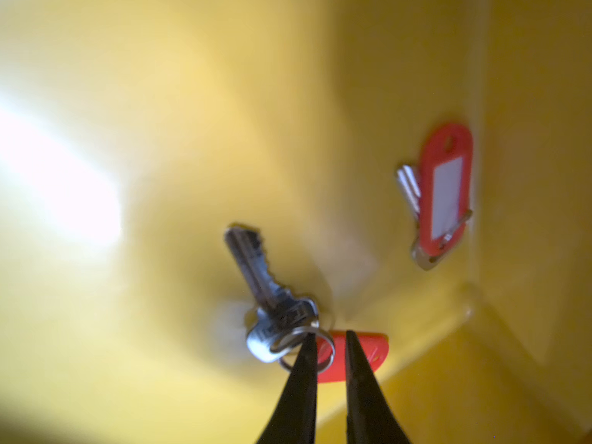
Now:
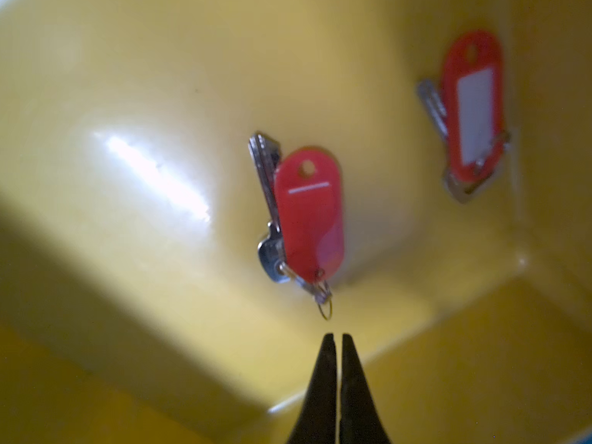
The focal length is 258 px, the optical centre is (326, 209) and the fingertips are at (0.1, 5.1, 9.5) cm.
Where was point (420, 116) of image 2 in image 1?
[396, 194]
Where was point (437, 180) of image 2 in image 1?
[406, 249]
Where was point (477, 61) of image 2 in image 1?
[452, 151]
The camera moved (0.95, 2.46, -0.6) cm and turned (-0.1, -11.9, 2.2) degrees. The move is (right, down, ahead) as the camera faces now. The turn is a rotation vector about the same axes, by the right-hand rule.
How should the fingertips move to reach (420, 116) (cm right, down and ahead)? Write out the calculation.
In image 1: (396, 194)
Lens distortion: small
Without the rotation = (396, 194) rotated by (0.1, 11.9, -2.2) degrees = (457, 188)
Shift in y = 188 − 116 = 72 px
Pixels from centre = 188 − 209 = -21 px
Depth = (focal length × move down − pixels from centre × move ahead) / shift = (258 × 2.46 − (-21) × (-0.6)) / 72 = (634.68 − 12.6) / 72 = 622.08 / 72 = 8.6 cm
Right of the camera ≈ 3.1 cm
Down from the camera ≈ -2.9 cm
From the fingertips = (right, down, depth) − fingertips = (3.1, -2.9, 8.6) − (0.1, 5.1, 9.5) = (3.0, -8.0, -0.9) cm
Would the fingertips close on that exact spot? no
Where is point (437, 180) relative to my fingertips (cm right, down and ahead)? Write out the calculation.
In image 1: (406, 249)
Lens distortion: small, but non-square pixels can throw off triangulation
Depth by eye ≈ 10.4 cm
Right of the camera = (x − centre x) × depth / focal length = (437 − 326) × 10.4 / 258 = 4.5 cm
Down from the camera = (y − centre y) × depth / focal length = (180 − 209) × 10.4 / 258 = -1.2 cm
From the fingertips = (right, down, depth) − fingertips = (4.5, -1.2, 10.4) − (0.1, 5.1, 9.5) = (4.4, -6.3, 0.9) cm
Would the fingertips close on that exact spot? no
